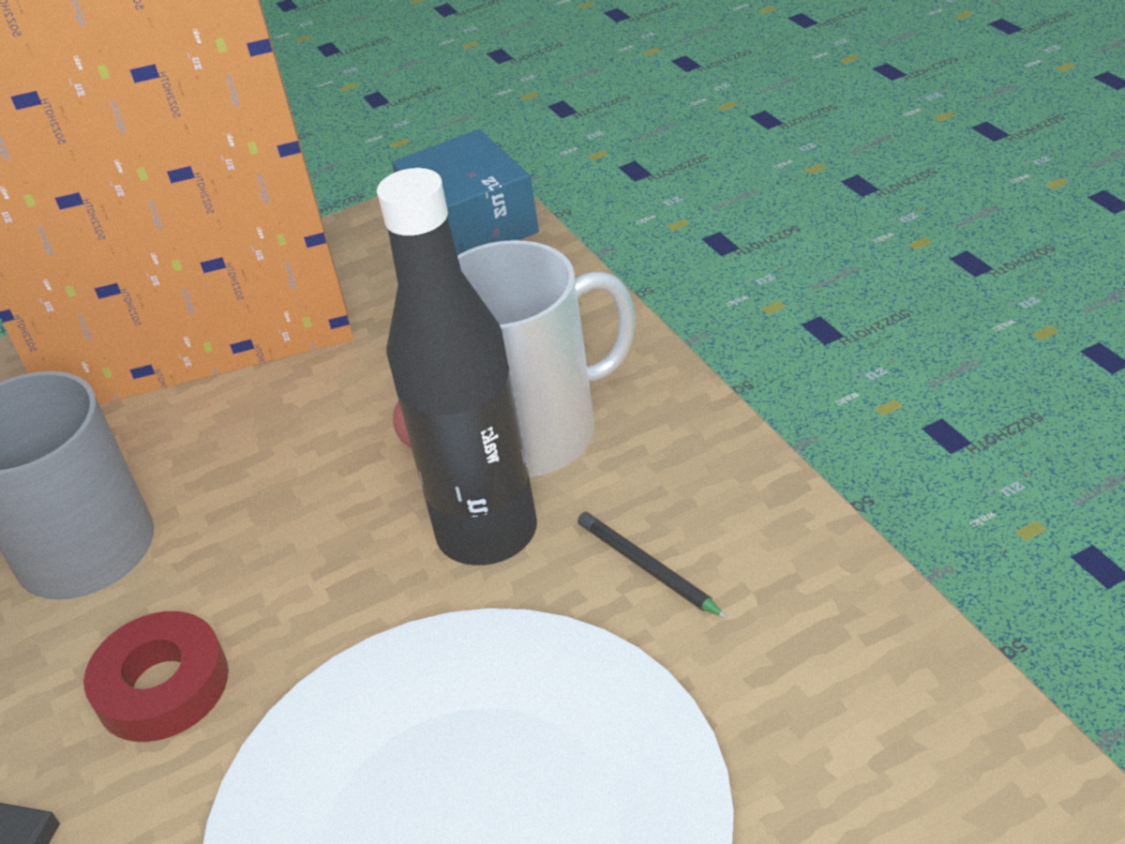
Before I do anything, I need to know how wide the roll of tape is. Answer in cm.

6.9

Tell me if the bottle would slide into a 10 cm opening without touching the sides. Write 1 for yes and 0 for no.

1

How far does the box near (479, 189) lie from the point of view of this shot (cm)?

94.7

How far apart, point to point, are the bottle near (453, 384) and the pen near (649, 564) (cm)?

15.4

